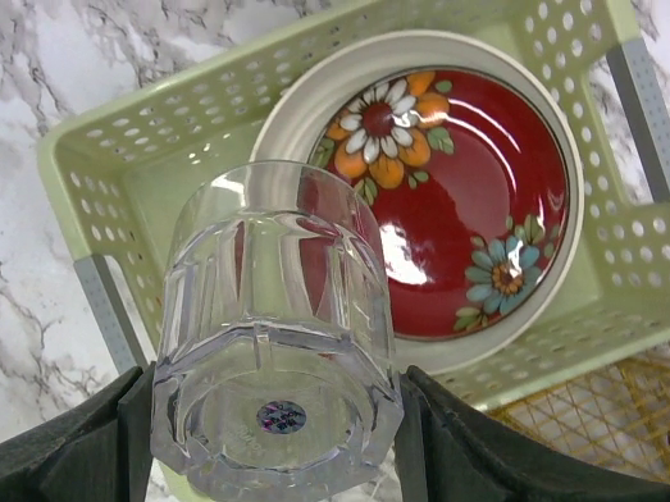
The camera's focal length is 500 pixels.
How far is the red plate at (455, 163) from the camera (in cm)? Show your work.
Actual size ≈ 15.5 cm
Edges: (395, 76), (512, 310)
Size in pixels = √((512 − 395)² + (310 − 76)²) = 262 px
Distance = focal length × actual size / size in pixels = 500 × 15.5 / 262 = 29.6 cm
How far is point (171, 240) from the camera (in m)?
0.331
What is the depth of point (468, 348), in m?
0.309
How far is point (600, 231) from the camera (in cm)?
30.5
